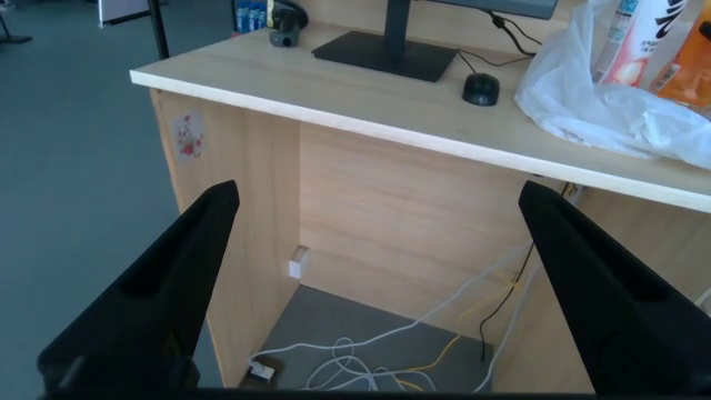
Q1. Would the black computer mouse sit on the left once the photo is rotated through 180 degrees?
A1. yes

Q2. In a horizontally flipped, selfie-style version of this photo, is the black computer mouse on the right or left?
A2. left

